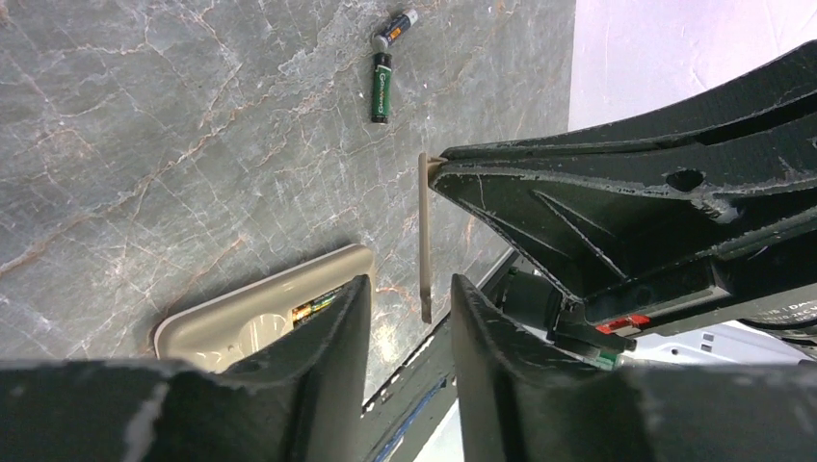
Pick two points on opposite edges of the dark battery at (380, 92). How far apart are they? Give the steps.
Physical size ≈ 4.2 cm
Endpoints: (379, 122), (383, 53)
Size in the image = √((383 − 379)² + (122 − 53)²) = 69 px
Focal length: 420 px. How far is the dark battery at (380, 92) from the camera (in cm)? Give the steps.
Distance from the camera = focal length × physical size ÷ size in the image = 420 × 4.2 ÷ 69 = 25.6 cm
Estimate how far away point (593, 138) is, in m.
0.140
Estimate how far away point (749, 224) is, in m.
0.120
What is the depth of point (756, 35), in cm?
51.2
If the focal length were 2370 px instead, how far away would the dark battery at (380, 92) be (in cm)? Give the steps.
Distance from the camera = focal length × physical size ÷ size in the image = 2370 × 4.2 ÷ 69 = 144.3 cm
